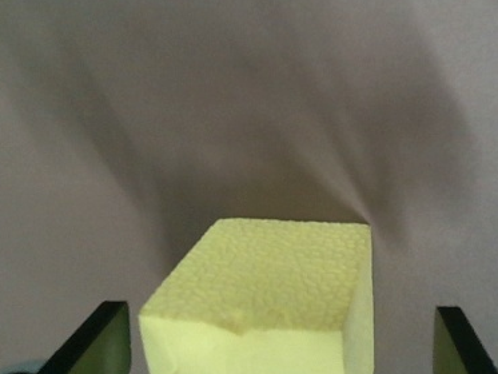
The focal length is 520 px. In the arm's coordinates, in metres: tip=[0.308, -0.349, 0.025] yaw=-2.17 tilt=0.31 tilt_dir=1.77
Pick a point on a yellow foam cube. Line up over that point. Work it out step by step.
Yellow foam cube: at (259, 325)
Spot straight below the gripper: (282, 332)
Error right in the image: about 0.003 m
Error up in the image: about 0.025 m
Image right, in the arm's axes = (cos(yaw), sin(yaw)) = (cos(-2.17), sin(-2.17)) = (-0.564, -0.826)
Image up, in the arm's axes = (-sin(yaw), cos(yaw)) = (0.826, -0.564)
Move = error right * image right + error up * image up = 0.003 * (-0.564, -0.826) + 0.025 * (0.826, -0.564) = (0.019, -0.017) m
Target = tip + move = (0.308, -0.349) + (0.019, -0.017) = (0.327, -0.366) m
Distance to move = sqrt(0.019^2 + (-0.017)^2) = 0.025 m
Lined up to begin with (within 0.02 m)? 0.025 >= 0.02, so no
